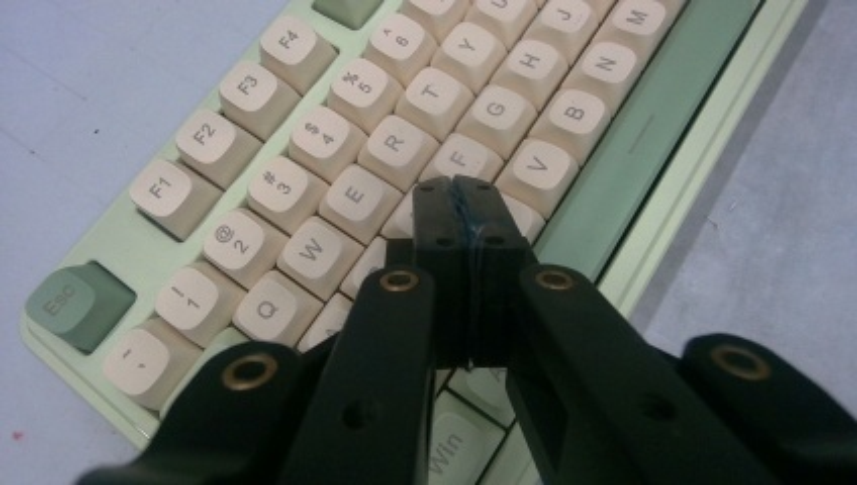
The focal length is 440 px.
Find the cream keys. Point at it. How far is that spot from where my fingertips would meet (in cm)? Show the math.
Where the fingertips would meet: at (448, 224), depth ≈ 10.8 cm
Cream keys: at (304, 136), depth ≈ 12.3 cm
Forward = object depth − fingertip depth = 12.3 − 10.8 = 1.5 cm
Right of the fingertips ≈ -4.0 cm
Down from the fingertips ≈ -2.5 cm
Total distance = √(forward² + right² + down²) = √(1.5² + (-4.0)² + (-2.5)²) = 4.9 cm
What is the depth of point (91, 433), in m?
0.14
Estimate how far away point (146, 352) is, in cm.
10.9
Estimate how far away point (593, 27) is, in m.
0.13
